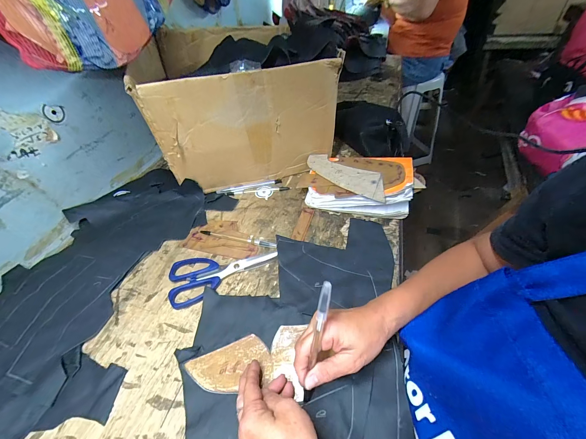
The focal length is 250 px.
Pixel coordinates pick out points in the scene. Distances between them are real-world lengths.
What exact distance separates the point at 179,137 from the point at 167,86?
0.084 meters

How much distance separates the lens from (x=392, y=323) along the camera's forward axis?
282 millimetres

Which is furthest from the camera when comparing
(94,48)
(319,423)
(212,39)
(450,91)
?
(450,91)

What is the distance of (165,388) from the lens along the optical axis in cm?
31.1

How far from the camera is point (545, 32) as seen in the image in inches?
71.92

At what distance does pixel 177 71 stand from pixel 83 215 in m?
0.430

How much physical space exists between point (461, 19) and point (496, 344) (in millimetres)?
1595

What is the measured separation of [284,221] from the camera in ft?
1.623

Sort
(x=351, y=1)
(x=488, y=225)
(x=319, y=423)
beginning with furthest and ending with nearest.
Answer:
1. (x=351, y=1)
2. (x=488, y=225)
3. (x=319, y=423)

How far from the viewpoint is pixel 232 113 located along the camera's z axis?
437 millimetres

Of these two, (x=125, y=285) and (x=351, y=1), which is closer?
(x=125, y=285)

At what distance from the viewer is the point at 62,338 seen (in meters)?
0.350

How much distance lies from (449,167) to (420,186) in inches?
59.13

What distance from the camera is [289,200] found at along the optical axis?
536 mm

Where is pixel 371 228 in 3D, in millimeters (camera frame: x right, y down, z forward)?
(146, 17, 466)

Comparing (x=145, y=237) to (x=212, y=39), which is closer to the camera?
(x=145, y=237)

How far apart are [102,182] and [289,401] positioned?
58.2 cm

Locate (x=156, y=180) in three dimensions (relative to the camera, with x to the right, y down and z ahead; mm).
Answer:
(-317, -91, 584)

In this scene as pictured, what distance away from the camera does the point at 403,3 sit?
113.6cm

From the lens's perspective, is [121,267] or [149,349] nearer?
[149,349]

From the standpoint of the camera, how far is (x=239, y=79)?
0.401 metres

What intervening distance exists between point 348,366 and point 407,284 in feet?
0.443

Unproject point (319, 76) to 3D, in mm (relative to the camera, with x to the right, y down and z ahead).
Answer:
(47, -254, 449)
